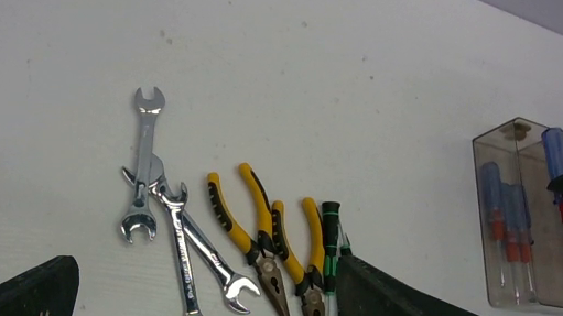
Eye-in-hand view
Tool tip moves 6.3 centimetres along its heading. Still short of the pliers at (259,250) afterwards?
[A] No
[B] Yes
[B] Yes
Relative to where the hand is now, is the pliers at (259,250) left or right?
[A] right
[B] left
[A] right
